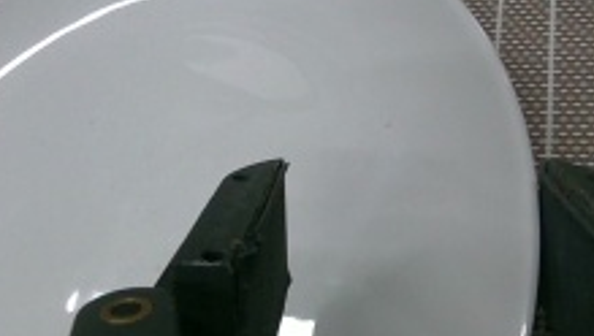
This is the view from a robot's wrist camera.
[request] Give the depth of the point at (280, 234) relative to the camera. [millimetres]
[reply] It's about 92 mm away.
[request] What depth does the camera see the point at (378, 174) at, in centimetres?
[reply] 12.7 cm.
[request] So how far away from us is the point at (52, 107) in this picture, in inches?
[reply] Estimated at 7.0 in.
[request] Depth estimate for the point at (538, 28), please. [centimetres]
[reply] It's roughly 13.8 cm from the lens.
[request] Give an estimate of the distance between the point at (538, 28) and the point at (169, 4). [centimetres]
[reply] Approximately 10.5 cm.
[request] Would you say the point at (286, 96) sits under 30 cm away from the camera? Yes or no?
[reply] Yes.
